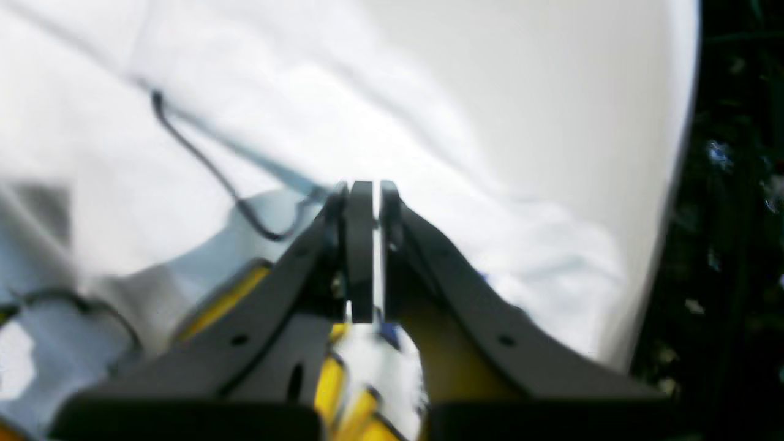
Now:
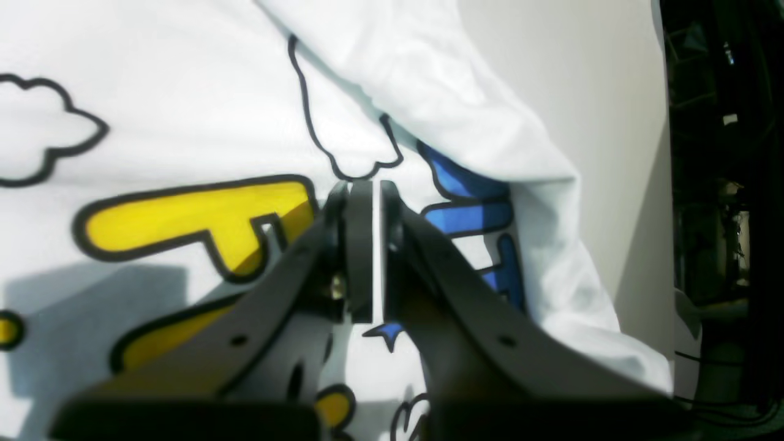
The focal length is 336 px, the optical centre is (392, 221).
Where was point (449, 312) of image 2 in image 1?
on the gripper
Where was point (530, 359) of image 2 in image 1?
on the gripper
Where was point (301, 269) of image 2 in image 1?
on the gripper
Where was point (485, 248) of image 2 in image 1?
hidden
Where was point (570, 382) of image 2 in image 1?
on the gripper
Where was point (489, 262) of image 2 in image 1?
hidden
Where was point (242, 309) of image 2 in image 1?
on the gripper
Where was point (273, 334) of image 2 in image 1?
on the gripper
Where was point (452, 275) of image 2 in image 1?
on the gripper
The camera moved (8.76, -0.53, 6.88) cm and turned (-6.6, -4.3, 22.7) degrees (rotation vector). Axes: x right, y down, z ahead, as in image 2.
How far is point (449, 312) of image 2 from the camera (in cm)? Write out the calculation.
Same point in image 1: it moves with the camera, so can't triangulate
Estimated depth ≈ 6.7 cm
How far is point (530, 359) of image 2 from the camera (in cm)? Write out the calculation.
Same point in image 1: it moves with the camera, so can't triangulate
Estimated depth ≈ 5.4 cm
